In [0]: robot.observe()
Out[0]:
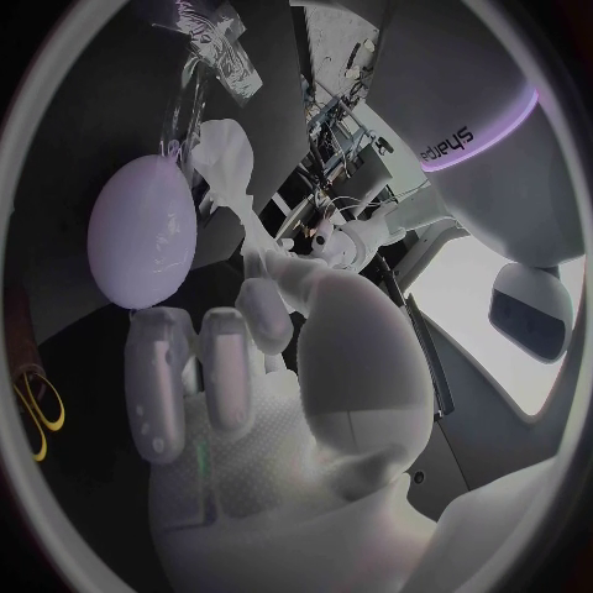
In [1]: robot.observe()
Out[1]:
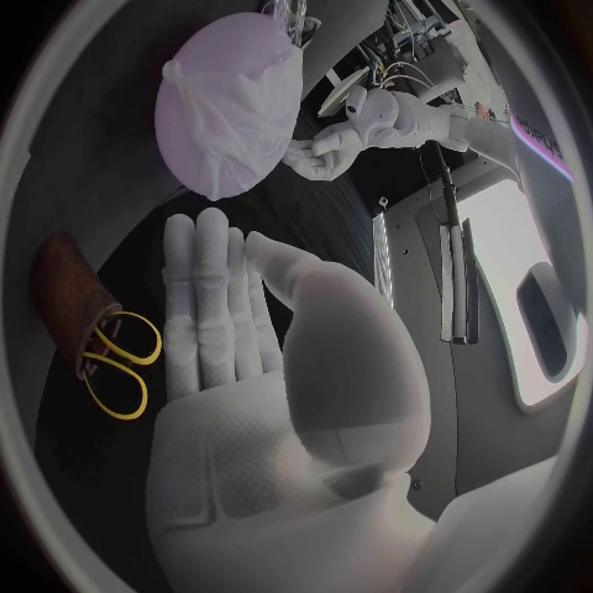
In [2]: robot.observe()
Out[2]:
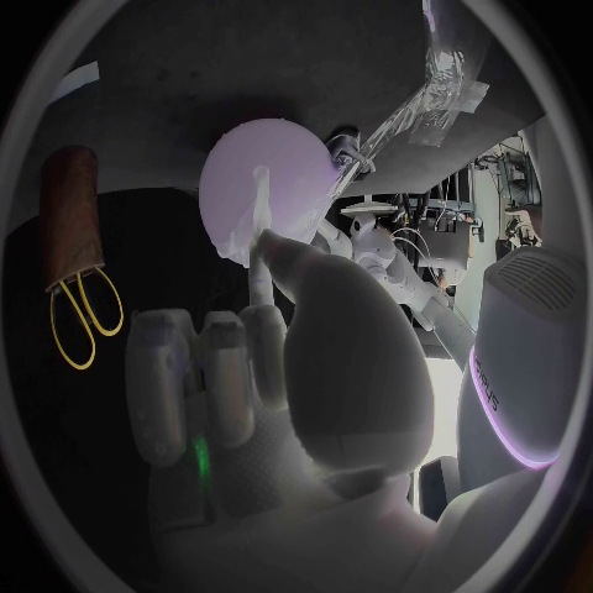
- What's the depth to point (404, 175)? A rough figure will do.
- 0.4 meters.
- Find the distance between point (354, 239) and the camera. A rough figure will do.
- Around 0.3 meters.
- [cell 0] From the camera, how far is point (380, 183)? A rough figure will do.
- Roughly 1.2 meters from the viewpoint.
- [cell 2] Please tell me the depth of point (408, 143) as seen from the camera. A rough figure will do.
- Depth: 0.2 meters.
